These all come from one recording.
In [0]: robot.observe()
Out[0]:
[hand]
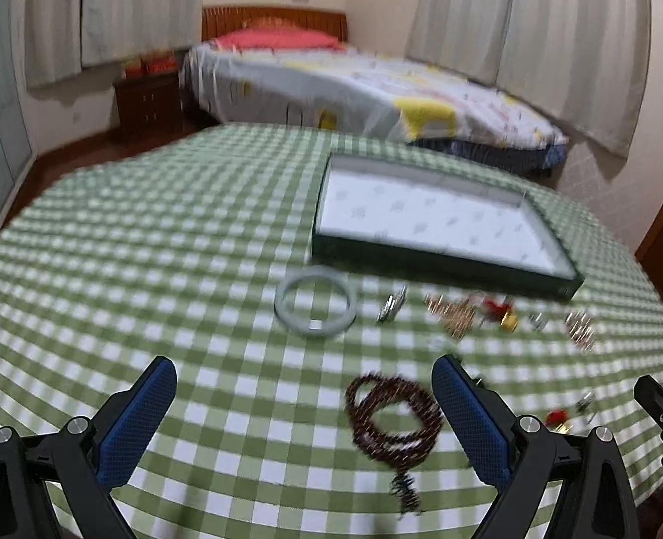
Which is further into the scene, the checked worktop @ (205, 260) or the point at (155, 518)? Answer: the checked worktop @ (205, 260)
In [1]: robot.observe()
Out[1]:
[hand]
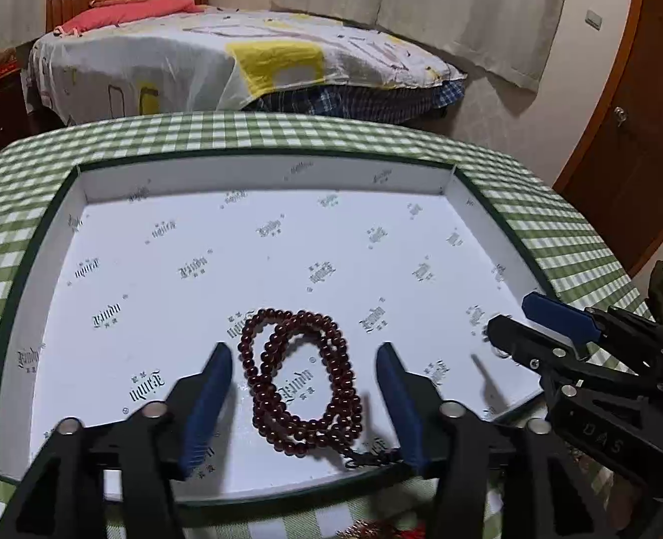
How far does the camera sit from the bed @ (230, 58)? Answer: about 346 millimetres
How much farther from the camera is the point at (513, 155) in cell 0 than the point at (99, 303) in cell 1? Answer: 890 millimetres
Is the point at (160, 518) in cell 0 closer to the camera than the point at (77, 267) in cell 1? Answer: yep
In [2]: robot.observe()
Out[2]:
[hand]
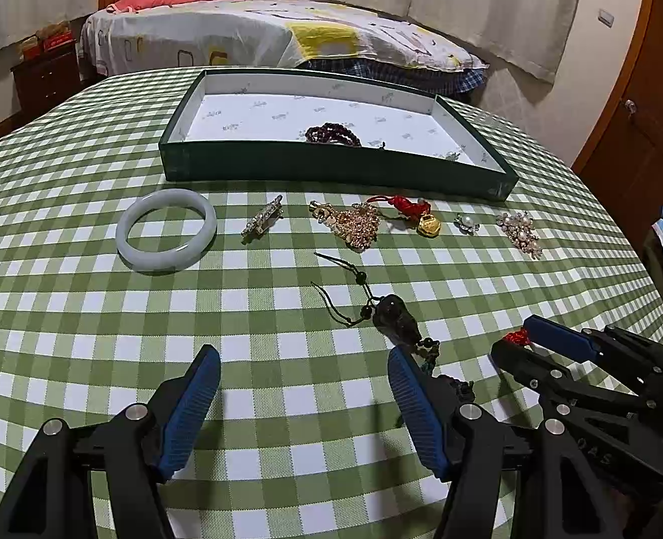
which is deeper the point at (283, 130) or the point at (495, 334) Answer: the point at (283, 130)
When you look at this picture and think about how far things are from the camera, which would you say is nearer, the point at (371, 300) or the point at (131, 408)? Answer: the point at (131, 408)
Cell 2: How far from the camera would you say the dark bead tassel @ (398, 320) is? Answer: about 162 millimetres
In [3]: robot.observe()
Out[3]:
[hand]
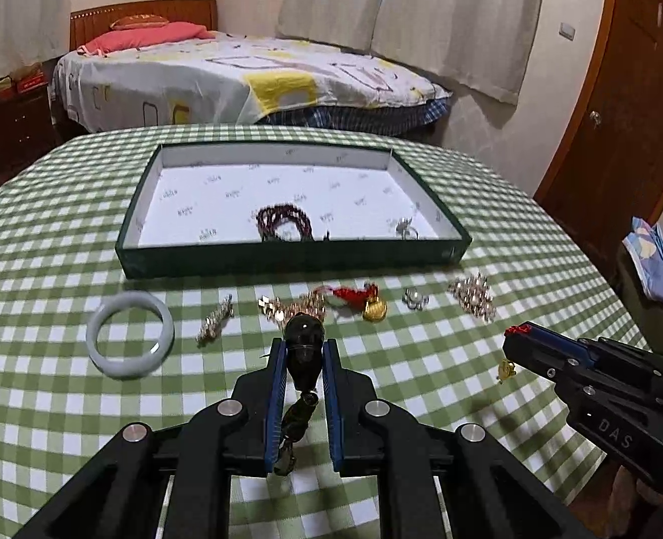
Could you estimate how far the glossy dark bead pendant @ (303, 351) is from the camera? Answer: about 117 millimetres
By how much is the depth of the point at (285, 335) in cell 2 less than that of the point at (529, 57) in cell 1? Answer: 838 millimetres
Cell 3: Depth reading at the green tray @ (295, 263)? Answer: about 256 millimetres
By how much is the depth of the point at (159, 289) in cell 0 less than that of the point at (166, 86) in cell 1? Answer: 176 millimetres
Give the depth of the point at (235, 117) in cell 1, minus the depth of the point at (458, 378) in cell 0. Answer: 271 millimetres
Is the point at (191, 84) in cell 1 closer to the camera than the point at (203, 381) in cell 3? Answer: nope
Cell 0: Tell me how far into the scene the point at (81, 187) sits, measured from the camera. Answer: about 360 millimetres
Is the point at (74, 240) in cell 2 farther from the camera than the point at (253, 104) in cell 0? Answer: nope
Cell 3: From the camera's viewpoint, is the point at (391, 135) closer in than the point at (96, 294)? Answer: nope
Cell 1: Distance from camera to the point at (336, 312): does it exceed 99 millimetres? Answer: yep
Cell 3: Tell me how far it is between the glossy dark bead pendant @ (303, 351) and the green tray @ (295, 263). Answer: about 145 millimetres
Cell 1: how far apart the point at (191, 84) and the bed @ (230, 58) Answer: about 94 millimetres
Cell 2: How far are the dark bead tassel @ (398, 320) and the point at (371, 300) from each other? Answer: about 24 millimetres
